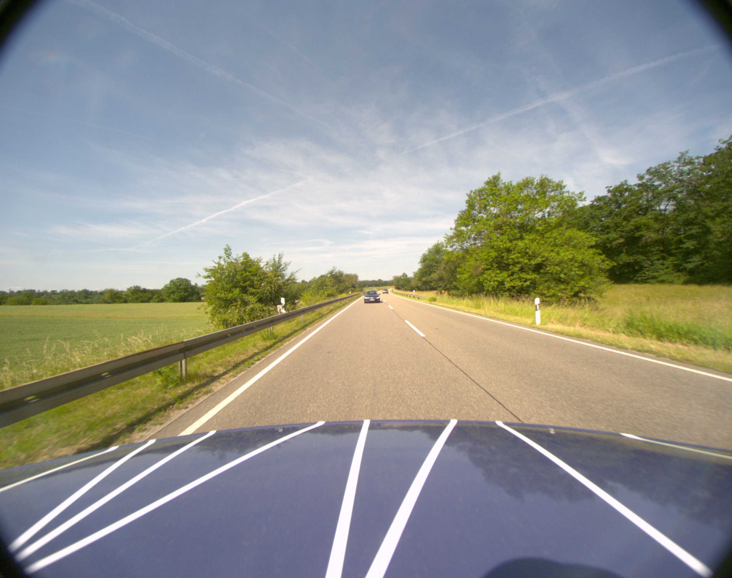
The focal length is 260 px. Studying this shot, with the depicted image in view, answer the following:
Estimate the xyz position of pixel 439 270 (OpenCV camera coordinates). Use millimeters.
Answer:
(9293, -2754, 33309)

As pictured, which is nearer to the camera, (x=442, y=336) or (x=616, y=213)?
(x=442, y=336)

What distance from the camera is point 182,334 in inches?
971

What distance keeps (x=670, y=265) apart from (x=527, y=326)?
6217cm

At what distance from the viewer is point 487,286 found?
2279 cm

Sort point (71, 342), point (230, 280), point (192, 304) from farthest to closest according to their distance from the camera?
point (192, 304), point (71, 342), point (230, 280)

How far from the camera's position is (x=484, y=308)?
1784cm

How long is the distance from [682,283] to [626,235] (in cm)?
1251

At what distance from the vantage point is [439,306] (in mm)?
22502

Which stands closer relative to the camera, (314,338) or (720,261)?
(314,338)

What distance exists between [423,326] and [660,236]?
223 feet

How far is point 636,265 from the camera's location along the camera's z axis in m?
49.6

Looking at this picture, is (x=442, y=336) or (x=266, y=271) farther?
(x=266, y=271)

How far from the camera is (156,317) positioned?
41.5m

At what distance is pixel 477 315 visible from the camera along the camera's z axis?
14425 mm

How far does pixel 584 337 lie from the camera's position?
7937 millimetres

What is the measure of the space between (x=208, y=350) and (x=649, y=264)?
73.6 meters

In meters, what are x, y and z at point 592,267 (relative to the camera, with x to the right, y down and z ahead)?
(22.21, -2.40, 25.40)

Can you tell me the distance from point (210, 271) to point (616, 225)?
7197cm

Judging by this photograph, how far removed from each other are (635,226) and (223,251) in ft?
223

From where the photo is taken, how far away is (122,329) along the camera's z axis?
28137mm

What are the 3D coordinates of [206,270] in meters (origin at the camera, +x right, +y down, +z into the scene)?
(-11.28, -1.49, 18.02)

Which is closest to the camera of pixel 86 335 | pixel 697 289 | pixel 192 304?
pixel 86 335
